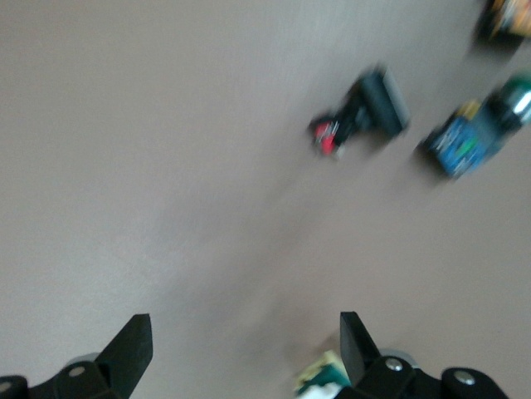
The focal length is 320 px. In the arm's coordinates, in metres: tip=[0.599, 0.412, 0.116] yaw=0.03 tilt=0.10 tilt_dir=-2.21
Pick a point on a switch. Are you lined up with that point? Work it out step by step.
Switch: pixel (328, 381)
Where the gripper would land: (261, 244)
Offset right in the image: about 0.057 m
Offset up in the image: about -0.116 m
Image right, in the arm's axes = (cos(yaw), sin(yaw)) = (cos(0.03), sin(0.03)) = (1.000, 0.030)
Image up, in the arm's axes = (-sin(yaw), cos(yaw)) = (-0.030, 1.000)
Move = offset right * image right + offset up * image up = 0.057 * (1.000, 0.030) + (-0.116) * (-0.030, 1.000) = (0.060, -0.114) m
Goal = tip + move = (0.599, 0.412) + (0.060, -0.114) = (0.659, 0.298) m
Distance to move = sqrt(0.060^2 + (-0.114)^2) = 0.129 m
Lined up (within 0.02 m)? 0.129 >= 0.02, so no
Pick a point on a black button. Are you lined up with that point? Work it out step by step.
Black button: pixel (356, 112)
Where the gripper would land: (261, 244)
Offset right in the image: about 0.071 m
Offset up in the image: about 0.107 m
Image right, in the arm's axes = (cos(yaw), sin(yaw)) = (cos(0.03), sin(0.03)) = (1.000, 0.030)
Image up, in the arm's axes = (-sin(yaw), cos(yaw)) = (-0.030, 1.000)
Move = offset right * image right + offset up * image up = 0.071 * (1.000, 0.030) + 0.107 * (-0.030, 1.000) = (0.068, 0.109) m
Goal = tip + move = (0.599, 0.412) + (0.068, 0.109) = (0.667, 0.521) m
Distance to move = sqrt(0.068^2 + 0.109^2) = 0.128 m
Lined up (within 0.02 m)? 0.128 >= 0.02, so no
